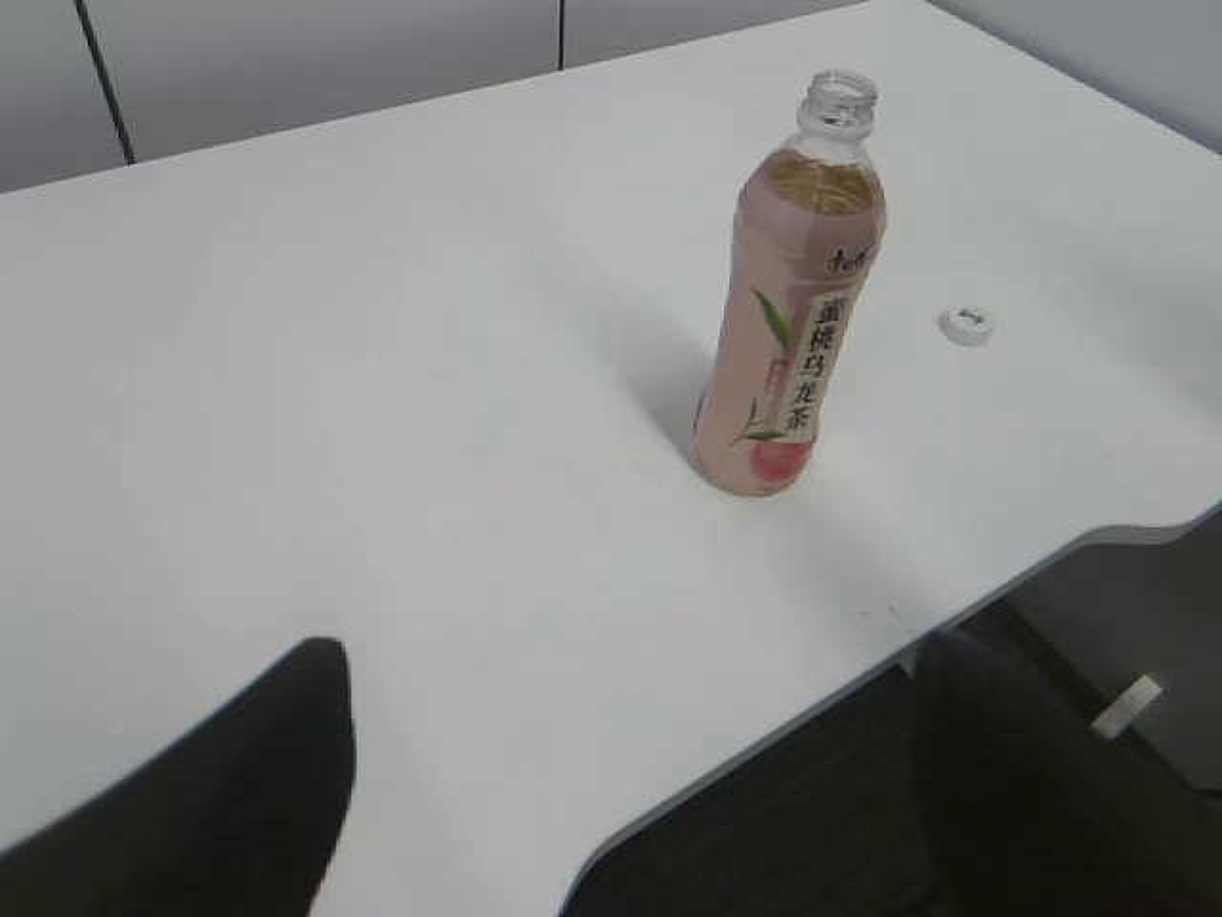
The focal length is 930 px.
**Question:** How wide is the bottle from the gripper's point of view in metres? Just the number.
**Answer:** 0.047

**Question:** How long is the bottle physically in metres? Just the number.
**Answer:** 0.174

